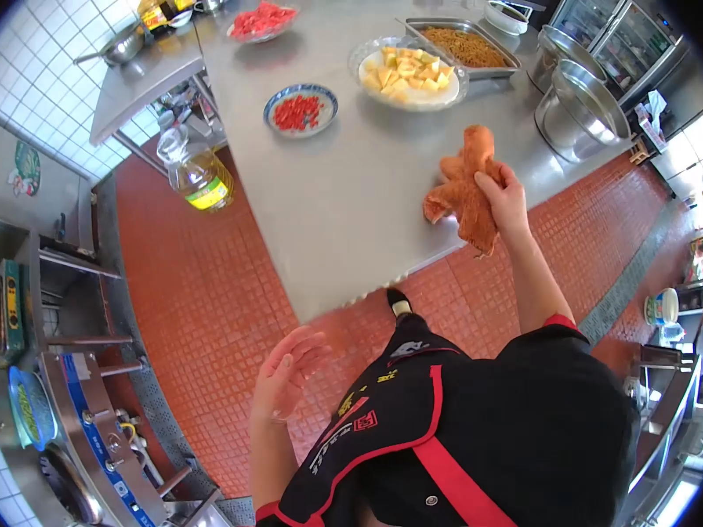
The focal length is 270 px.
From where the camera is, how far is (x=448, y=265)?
1.330 metres

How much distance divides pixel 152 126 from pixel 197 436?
2655 mm

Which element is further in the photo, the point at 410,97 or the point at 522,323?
the point at 410,97

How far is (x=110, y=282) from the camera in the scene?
1.297m

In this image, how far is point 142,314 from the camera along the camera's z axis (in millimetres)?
1306

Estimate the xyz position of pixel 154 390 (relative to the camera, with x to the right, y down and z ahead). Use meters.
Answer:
(-1.210, 0.775, 1.210)

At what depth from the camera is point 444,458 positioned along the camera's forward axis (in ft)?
0.553

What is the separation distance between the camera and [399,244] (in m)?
0.570

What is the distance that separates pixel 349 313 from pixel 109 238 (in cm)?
182.2

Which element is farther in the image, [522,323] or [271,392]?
[522,323]

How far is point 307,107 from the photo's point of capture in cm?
57.6

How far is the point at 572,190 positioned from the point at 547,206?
0.431 meters

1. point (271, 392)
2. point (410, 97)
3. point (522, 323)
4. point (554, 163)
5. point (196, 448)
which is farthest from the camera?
point (196, 448)

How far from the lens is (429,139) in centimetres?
62.6

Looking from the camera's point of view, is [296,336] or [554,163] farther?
[554,163]

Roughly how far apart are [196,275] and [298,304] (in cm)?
111.3

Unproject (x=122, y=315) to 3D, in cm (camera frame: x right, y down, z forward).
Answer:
(-148.0, 32.4, 127.5)

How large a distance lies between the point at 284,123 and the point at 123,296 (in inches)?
64.16

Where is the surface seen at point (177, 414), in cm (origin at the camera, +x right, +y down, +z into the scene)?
(-104.0, 90.2, 119.9)

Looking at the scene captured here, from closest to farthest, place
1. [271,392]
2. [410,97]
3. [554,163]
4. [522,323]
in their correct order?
[271,392] → [522,323] → [410,97] → [554,163]

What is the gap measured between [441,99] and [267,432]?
2.407 ft

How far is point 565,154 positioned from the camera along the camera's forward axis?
0.587 meters

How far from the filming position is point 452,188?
0.409m
